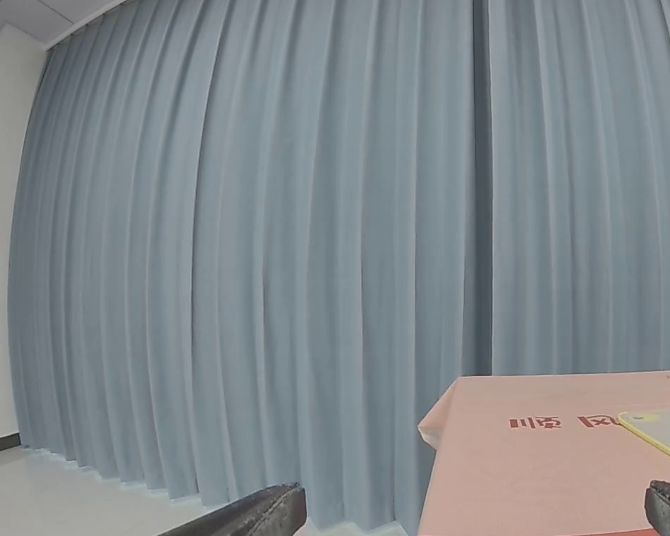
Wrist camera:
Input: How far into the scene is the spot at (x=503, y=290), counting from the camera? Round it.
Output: Roughly 109 cm.
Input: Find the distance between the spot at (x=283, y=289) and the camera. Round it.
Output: Estimated at 144 cm.
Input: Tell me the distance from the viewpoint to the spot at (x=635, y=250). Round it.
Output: 96 cm or so.
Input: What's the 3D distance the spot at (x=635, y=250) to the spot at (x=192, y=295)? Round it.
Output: Somewhere around 174 cm.
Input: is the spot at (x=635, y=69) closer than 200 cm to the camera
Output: yep
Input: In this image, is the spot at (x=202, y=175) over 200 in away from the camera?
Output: nope
